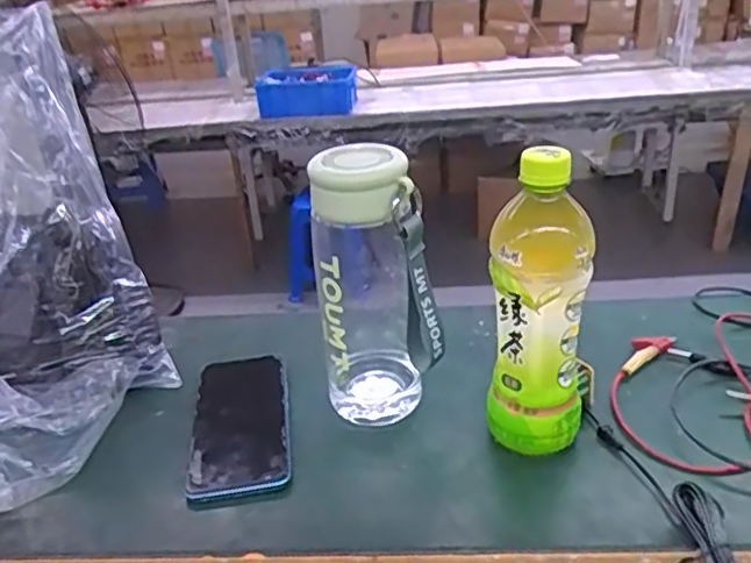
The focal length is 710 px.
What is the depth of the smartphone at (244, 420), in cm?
55.6
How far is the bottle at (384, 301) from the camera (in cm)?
53.1
